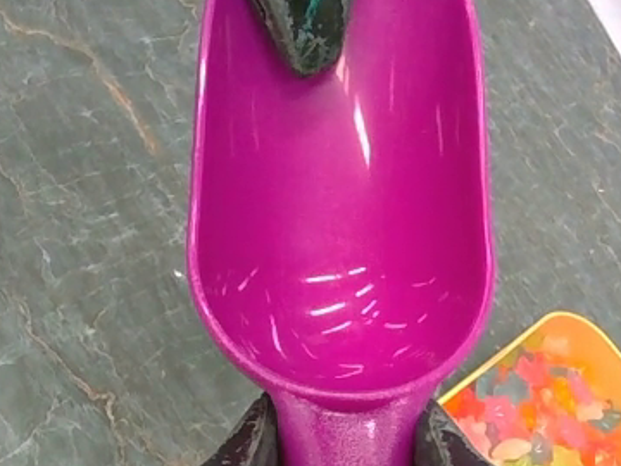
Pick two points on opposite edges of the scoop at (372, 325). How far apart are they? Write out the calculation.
True size ≈ 4.8 cm
Edge pixels: (212, 334), (483, 320)
Size in the image = √((483 - 212)² + (334 - 320)²) = 271 px
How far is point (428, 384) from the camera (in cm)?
12.5
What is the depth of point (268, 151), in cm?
15.9
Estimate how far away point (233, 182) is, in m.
0.150
